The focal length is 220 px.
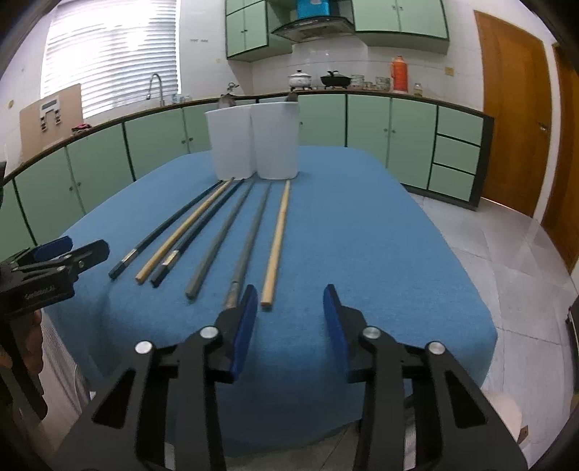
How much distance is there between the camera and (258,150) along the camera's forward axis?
323mm

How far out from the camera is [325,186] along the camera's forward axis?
30.5 centimetres

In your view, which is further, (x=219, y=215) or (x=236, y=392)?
(x=219, y=215)

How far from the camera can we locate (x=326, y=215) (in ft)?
0.771

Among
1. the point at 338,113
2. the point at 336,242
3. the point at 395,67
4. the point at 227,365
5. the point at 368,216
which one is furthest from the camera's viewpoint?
the point at 338,113

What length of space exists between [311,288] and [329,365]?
5.7 cm

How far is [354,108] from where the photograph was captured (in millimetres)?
1498

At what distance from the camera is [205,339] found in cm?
7.1

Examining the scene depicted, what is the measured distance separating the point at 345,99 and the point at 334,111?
143 millimetres

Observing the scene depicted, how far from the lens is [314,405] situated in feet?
0.274

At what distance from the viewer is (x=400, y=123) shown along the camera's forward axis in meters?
1.358

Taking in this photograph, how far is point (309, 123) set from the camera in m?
1.781

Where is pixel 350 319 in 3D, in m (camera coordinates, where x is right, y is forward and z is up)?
(0.026, 0.089, -0.035)

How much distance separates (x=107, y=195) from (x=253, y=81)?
2282 mm

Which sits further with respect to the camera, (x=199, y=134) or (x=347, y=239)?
(x=199, y=134)

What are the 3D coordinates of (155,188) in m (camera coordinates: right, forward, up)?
(-0.258, 0.359, 0.092)

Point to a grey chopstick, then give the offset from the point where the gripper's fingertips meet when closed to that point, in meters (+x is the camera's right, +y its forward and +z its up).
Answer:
[249,235], offset (-0.039, 0.074, 0.038)

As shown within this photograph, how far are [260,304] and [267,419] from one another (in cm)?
7.4
